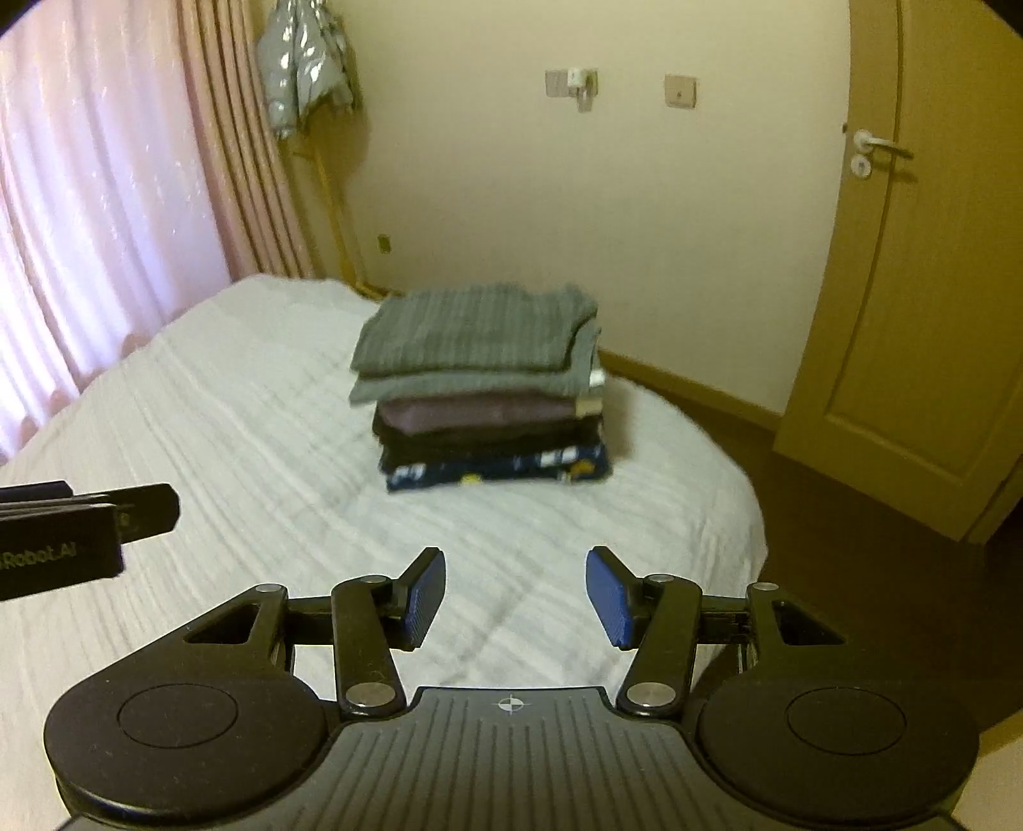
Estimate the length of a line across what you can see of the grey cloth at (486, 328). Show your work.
Actual size ≈ 28.1 cm
Opposite edges: (361, 333), (580, 325)
Apparent size = √((580 − 361)² + (333 − 325)²) = 219 px
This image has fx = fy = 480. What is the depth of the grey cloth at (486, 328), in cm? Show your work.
Distance from the camera = focal length × actual size ÷ apparent size = 480 × 28.1 ÷ 219 = 61.6 cm
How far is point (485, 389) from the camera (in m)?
0.538
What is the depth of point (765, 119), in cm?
92.1
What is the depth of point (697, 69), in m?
0.934
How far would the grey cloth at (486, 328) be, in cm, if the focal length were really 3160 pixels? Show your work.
Distance from the camera = focal length × actual size ÷ apparent size = 3160 × 28.1 ÷ 219 = 405.5 cm
